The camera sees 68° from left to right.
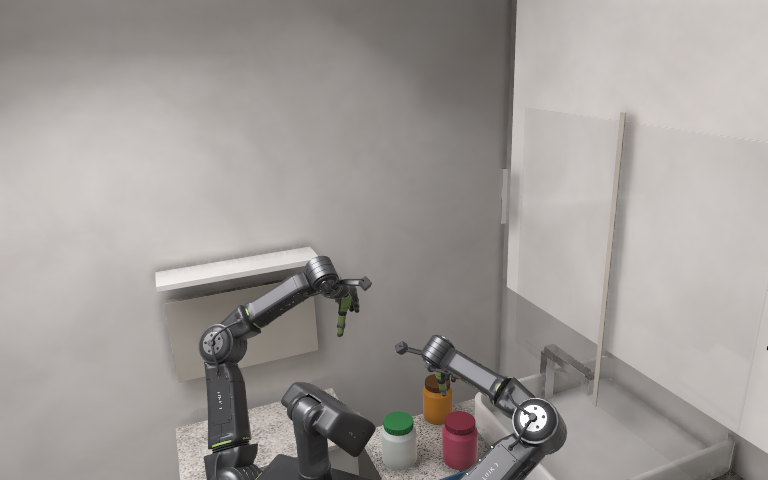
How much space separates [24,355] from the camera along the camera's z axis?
176.8cm

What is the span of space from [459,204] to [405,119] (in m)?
0.412

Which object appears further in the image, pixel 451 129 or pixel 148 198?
pixel 451 129

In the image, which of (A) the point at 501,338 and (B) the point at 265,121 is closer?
(B) the point at 265,121

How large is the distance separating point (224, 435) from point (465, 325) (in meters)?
1.348

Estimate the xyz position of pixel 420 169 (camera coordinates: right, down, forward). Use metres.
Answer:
(0.136, -0.262, 2.103)

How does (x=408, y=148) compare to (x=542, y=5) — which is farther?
(x=408, y=148)

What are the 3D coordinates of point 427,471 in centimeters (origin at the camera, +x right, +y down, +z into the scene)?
(11.8, 62.7, 153.1)

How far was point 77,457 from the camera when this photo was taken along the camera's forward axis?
1.928 m

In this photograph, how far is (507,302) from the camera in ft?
7.858

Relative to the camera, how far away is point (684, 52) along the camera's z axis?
41.11 inches

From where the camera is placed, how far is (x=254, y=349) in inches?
79.28

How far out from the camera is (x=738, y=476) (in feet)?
4.825

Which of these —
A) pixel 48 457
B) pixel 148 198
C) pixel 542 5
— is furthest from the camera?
pixel 48 457

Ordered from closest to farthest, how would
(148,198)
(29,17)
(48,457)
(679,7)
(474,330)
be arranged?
(679,7) < (29,17) < (148,198) < (48,457) < (474,330)

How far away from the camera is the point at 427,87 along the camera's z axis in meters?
2.018

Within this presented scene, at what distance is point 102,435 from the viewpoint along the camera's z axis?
1.938m

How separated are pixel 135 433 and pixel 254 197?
934 millimetres

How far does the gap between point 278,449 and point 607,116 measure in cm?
140.3

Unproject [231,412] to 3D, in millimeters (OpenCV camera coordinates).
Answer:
(-341, 385, 1263)

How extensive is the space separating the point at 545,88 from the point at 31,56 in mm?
1385

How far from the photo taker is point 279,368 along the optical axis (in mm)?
2122

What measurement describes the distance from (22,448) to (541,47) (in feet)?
6.585
